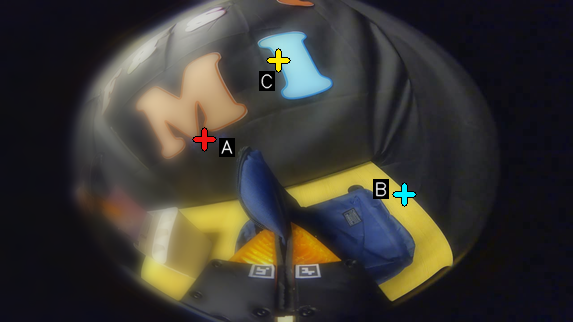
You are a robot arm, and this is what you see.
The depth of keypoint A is 40.0 cm.
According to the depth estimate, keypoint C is 29.6 cm from the camera.
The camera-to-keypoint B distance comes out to 31.9 cm.
